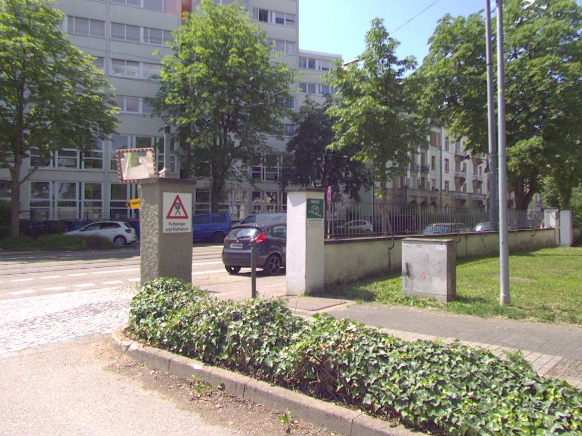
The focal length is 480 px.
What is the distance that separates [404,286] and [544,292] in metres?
2.30

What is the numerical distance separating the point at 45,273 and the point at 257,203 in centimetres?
4220

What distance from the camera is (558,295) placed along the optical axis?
788 cm

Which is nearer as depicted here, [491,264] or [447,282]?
[447,282]

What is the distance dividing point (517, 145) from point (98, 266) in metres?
24.9

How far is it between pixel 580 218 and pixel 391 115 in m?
12.9

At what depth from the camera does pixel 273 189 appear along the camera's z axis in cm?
4818

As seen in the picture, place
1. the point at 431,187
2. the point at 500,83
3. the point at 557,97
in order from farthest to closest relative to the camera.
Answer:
the point at 431,187, the point at 557,97, the point at 500,83

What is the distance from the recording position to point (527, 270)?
38.4ft

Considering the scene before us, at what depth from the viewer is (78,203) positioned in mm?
36248

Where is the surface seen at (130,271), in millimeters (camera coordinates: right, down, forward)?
(-4794, 1544, 14476)

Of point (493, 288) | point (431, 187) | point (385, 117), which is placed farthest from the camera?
point (431, 187)

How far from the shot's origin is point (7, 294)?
1033cm

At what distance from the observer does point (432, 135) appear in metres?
18.6

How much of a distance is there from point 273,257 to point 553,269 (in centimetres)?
697

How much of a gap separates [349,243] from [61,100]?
57.5ft

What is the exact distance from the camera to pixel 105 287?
11.5 metres

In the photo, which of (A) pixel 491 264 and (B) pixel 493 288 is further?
(A) pixel 491 264

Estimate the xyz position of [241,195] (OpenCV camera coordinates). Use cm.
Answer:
(-498, -220, 4790)

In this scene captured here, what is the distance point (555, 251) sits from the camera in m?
18.6

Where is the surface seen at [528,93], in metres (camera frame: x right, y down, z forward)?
(13.00, -6.64, 26.47)

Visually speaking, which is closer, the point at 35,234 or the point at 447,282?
the point at 447,282

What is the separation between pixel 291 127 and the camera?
136 ft
